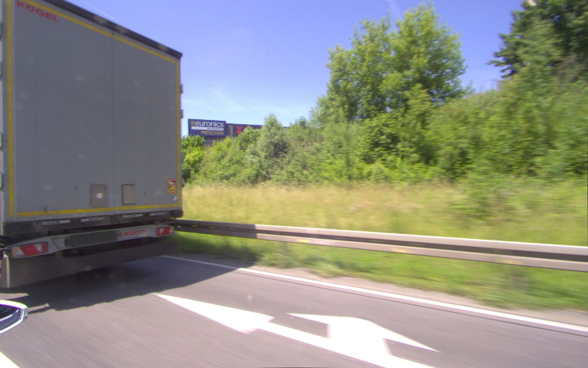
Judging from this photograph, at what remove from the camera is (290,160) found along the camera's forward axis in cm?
2636

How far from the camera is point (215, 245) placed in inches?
297

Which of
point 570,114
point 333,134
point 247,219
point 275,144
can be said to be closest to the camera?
point 247,219

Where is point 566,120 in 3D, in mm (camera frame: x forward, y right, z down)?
(13494, 12227, -2987)

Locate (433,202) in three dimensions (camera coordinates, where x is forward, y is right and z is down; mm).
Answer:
(8893, 4106, 363)

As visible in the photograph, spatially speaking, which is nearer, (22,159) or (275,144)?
(22,159)

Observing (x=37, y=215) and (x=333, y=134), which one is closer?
(x=37, y=215)

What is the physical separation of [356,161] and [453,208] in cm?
1331

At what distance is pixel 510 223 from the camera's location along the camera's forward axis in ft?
22.8

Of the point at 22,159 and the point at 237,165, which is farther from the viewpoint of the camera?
the point at 237,165

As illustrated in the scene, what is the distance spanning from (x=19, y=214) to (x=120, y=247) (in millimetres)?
2080

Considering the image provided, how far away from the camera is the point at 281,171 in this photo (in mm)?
24716

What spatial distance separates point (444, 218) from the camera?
8331 millimetres

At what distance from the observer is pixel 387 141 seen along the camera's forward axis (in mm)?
20207

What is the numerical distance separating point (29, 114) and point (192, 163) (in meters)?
2.30

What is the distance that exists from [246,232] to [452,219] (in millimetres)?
4693

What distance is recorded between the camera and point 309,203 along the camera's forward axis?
10.0 metres

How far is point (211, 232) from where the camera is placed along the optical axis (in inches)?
284

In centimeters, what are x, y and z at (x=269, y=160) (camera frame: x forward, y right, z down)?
(2703, -218, -249)

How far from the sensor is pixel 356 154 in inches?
890

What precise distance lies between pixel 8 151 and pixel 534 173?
1889 centimetres

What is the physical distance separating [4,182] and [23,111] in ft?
2.54

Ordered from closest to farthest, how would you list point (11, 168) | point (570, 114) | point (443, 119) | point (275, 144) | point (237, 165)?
point (11, 168) → point (570, 114) → point (443, 119) → point (275, 144) → point (237, 165)
